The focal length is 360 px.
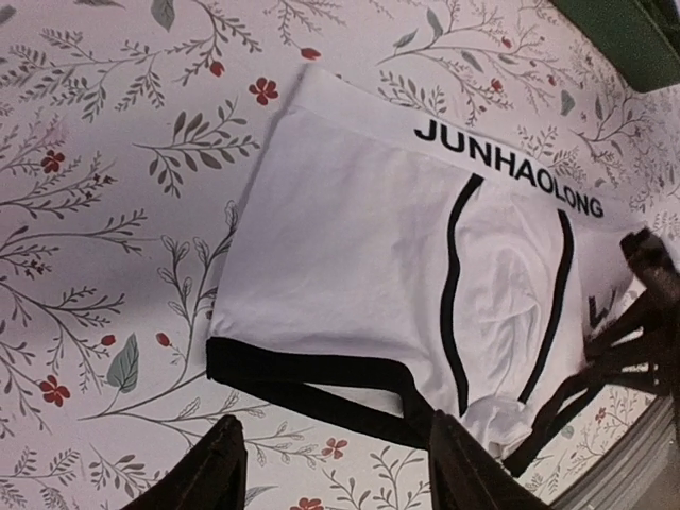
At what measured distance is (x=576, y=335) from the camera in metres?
0.251

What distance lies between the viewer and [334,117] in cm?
20.0

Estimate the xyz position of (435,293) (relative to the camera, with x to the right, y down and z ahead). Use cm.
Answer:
(5.9, 2.7, 21.2)

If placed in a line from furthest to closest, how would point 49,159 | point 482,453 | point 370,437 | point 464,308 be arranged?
point 464,308
point 370,437
point 49,159
point 482,453

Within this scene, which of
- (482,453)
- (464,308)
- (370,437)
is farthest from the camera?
(464,308)

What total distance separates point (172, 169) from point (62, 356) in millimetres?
119

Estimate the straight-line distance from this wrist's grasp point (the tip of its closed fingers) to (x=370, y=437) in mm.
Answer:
121

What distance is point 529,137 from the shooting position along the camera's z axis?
245 mm

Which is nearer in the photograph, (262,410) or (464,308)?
(262,410)

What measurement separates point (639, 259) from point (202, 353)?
251mm

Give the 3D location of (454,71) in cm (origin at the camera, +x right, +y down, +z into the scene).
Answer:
(8.3, -12.7, 22.8)

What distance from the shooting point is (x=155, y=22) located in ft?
0.563

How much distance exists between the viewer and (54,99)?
0.153m

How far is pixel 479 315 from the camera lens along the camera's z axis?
0.221 meters

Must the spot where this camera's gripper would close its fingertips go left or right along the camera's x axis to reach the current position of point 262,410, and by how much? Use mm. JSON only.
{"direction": "left", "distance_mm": 40}

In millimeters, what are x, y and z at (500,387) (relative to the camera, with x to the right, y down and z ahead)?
(115, 97, 225)

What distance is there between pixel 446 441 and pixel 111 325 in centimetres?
16.6

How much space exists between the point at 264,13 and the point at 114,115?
11.0cm

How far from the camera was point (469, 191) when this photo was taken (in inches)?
8.80

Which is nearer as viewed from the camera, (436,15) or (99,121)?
(99,121)

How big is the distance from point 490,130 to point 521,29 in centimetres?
12.8

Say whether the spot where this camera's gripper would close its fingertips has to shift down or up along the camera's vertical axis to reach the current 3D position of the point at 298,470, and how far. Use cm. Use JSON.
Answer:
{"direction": "down", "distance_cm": 7.6}

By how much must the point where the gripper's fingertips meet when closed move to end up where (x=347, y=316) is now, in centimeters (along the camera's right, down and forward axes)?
(0.6, -1.5, 10.3)

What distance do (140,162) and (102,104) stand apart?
4.5cm

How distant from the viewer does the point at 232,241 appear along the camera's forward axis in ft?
0.594

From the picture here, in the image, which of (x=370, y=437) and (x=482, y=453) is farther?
(x=370, y=437)

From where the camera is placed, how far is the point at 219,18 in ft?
0.600
